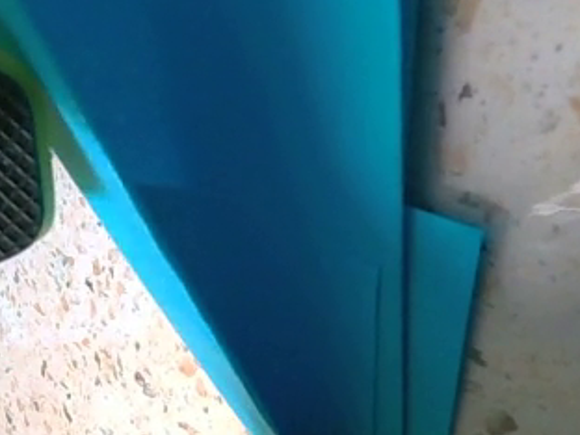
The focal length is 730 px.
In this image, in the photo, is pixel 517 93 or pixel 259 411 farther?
pixel 259 411

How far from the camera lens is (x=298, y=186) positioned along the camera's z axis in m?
0.076

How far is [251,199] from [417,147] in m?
0.018

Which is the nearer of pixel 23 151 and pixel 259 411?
pixel 23 151

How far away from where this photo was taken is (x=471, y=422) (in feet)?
0.241

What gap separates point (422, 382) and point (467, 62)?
0.106ft

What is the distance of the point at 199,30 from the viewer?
7.4 cm

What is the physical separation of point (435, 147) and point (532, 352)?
2.1 centimetres

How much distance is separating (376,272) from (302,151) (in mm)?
15

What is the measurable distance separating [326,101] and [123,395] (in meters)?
0.080

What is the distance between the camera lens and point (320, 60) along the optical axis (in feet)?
0.235

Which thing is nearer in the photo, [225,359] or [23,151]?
[23,151]

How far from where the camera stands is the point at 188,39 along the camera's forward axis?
2.92 inches

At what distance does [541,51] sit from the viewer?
61 millimetres

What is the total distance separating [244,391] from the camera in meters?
0.086

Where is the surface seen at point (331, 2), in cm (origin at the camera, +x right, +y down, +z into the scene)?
(0.4, -2.0, 6.9)

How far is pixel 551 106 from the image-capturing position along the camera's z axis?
6.1cm

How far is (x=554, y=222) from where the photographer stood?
6.3cm

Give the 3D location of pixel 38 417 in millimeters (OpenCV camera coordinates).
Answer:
(-58, 46, 165)

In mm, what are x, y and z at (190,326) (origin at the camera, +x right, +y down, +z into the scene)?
(-12, 13, 90)
